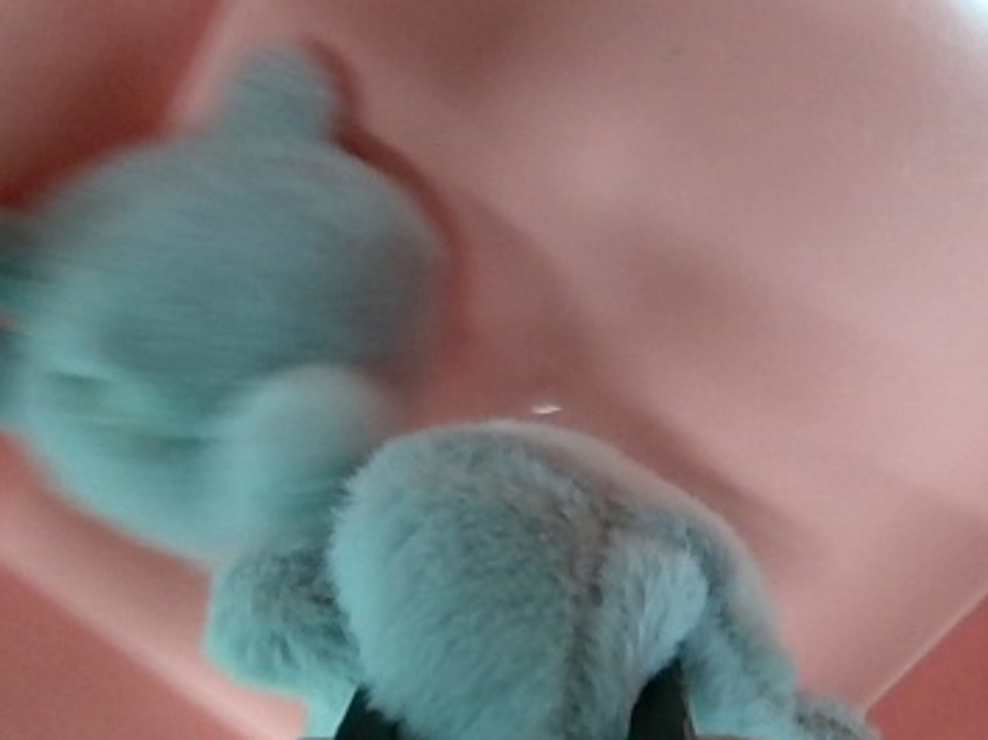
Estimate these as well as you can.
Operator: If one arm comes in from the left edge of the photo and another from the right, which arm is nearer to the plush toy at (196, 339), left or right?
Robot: Left
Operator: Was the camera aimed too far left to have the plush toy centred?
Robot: No
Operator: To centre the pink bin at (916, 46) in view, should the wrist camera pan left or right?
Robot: Right
